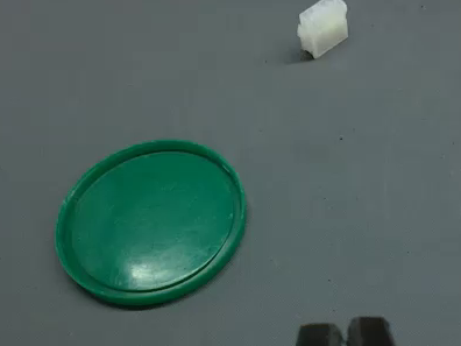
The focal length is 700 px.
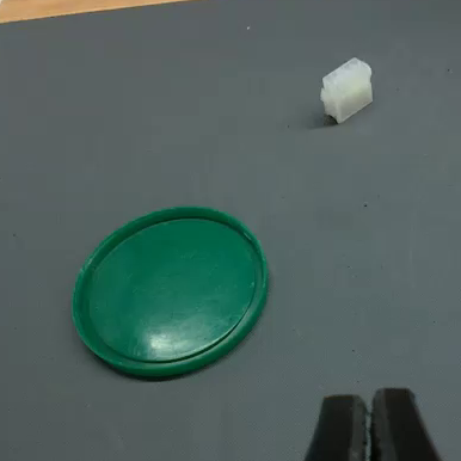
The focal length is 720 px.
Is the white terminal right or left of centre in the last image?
right

